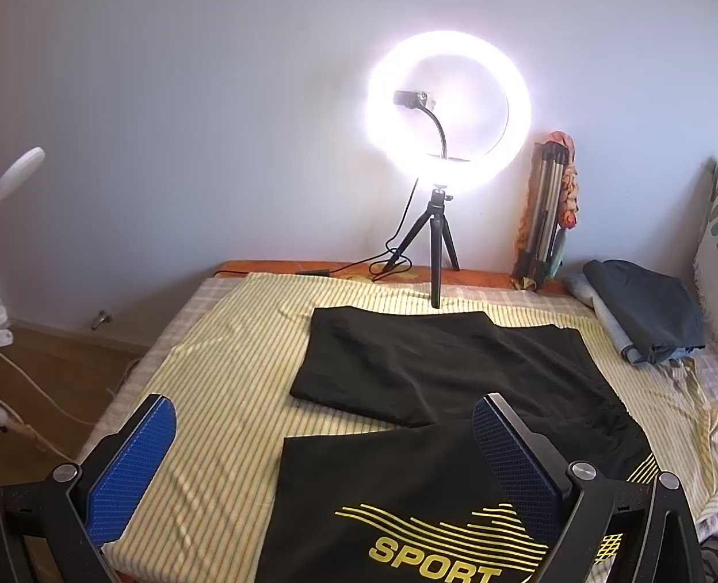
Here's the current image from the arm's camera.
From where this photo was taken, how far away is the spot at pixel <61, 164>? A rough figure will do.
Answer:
about 0.66 m
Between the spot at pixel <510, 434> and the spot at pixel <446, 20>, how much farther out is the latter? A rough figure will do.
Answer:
about 0.40 m
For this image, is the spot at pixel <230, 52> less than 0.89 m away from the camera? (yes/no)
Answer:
yes
